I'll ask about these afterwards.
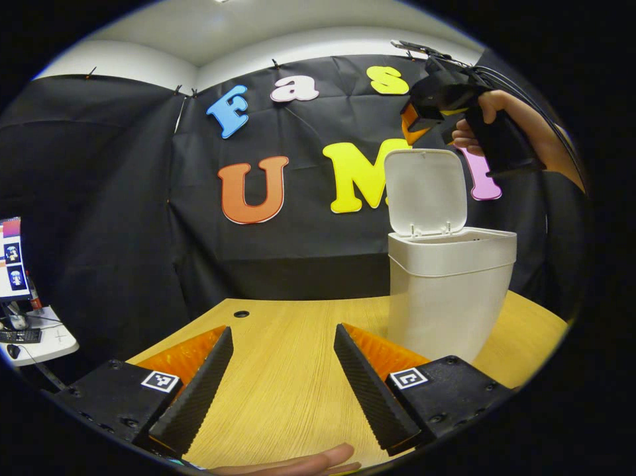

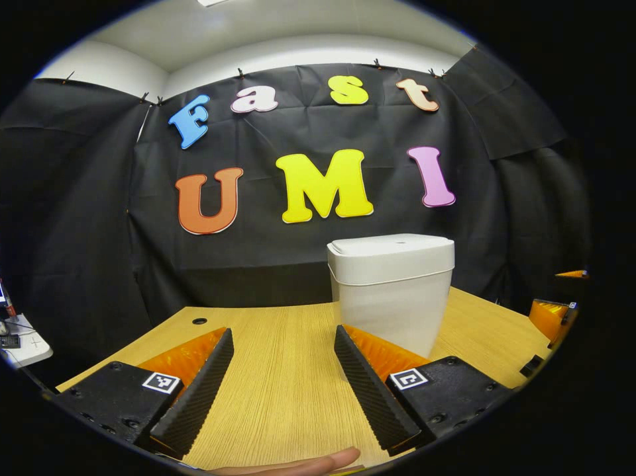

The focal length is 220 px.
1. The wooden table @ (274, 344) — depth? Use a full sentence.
The wooden table @ (274, 344) is at a depth of 44.3 centimeters.
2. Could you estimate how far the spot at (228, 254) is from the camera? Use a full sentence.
Measured from the camera, the spot at (228, 254) is 70.2 centimeters away.
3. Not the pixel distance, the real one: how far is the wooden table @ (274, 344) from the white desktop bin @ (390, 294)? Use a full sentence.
From the wooden table @ (274, 344) to the white desktop bin @ (390, 294) it is 33.7 centimeters.
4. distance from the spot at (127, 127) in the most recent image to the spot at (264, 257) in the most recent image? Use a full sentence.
The real-world distance between the spot at (127, 127) in the most recent image and the spot at (264, 257) in the most recent image is approximately 92.3 centimeters.
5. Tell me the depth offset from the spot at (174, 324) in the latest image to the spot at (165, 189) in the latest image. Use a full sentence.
The spot at (165, 189) in the latest image is farther from the camera than the spot at (174, 324) in the latest image by 15.9 centimeters.
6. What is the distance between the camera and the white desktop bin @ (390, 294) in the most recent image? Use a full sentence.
The white desktop bin @ (390, 294) in the most recent image has a depth from the camera of 26.0 centimeters.
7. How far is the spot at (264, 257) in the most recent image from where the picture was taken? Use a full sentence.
Looking through the camera, the spot at (264, 257) in the most recent image is about 71.8 centimeters away.
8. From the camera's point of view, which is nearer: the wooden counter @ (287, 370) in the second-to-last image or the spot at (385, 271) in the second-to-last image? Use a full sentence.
Between the wooden counter @ (287, 370) in the second-to-last image and the spot at (385, 271) in the second-to-last image, the one more in the foreground is the wooden counter @ (287, 370) in the second-to-last image.
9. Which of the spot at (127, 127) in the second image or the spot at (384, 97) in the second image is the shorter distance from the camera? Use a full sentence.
Out of the spot at (127, 127) in the second image and the spot at (384, 97) in the second image, closest to the camera is the spot at (127, 127) in the second image.
